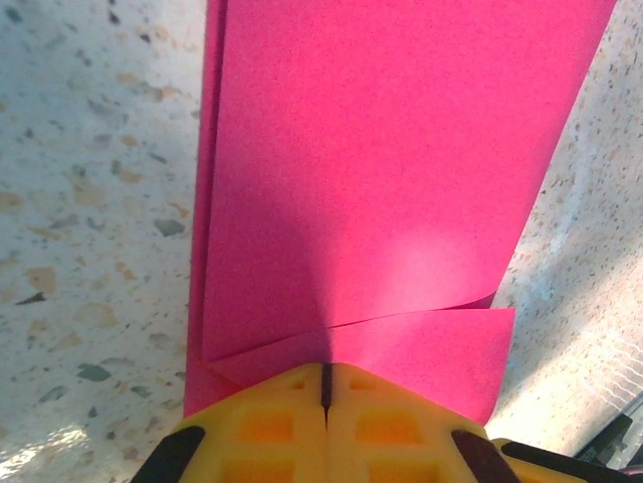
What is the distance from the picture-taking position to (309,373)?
8.3cm

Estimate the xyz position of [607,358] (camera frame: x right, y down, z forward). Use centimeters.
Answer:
(19.3, 7.9, 26.1)

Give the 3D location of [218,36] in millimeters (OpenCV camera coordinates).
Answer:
(-14, -27, 52)

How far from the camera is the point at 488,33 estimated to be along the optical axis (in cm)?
7.9

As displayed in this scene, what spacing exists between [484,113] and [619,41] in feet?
0.184

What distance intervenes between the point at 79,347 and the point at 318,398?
41mm

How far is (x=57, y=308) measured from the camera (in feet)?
0.179

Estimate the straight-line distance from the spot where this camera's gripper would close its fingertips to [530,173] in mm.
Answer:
80

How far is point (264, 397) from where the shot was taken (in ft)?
0.239

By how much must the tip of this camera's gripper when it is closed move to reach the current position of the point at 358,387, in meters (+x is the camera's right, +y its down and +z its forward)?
(0.006, -0.005, -0.015)

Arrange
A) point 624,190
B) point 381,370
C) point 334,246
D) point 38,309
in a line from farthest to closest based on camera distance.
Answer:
1. point 624,190
2. point 381,370
3. point 334,246
4. point 38,309

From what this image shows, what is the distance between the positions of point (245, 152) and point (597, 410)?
0.384m

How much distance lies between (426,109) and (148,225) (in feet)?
0.184

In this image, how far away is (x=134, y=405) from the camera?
68 millimetres

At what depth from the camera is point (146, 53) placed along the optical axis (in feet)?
0.158

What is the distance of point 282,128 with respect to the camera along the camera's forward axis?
6.2cm

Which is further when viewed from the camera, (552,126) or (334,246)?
(552,126)

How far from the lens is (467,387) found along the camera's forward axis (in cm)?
13.2

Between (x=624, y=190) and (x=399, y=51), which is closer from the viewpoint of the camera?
(x=399, y=51)

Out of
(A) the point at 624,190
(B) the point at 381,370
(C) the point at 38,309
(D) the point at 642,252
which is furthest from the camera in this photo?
(D) the point at 642,252

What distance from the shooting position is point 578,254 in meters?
0.155

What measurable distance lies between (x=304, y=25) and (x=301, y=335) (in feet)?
0.190

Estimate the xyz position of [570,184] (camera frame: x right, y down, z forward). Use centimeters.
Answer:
(8.1, -1.8, 12.6)

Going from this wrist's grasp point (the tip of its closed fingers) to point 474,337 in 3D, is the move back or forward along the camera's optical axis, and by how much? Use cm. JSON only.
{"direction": "forward", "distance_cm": 3.0}

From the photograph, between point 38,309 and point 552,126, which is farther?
point 552,126

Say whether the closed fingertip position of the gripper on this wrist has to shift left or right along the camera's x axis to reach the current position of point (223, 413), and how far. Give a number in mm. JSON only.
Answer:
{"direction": "left", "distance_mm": 18}
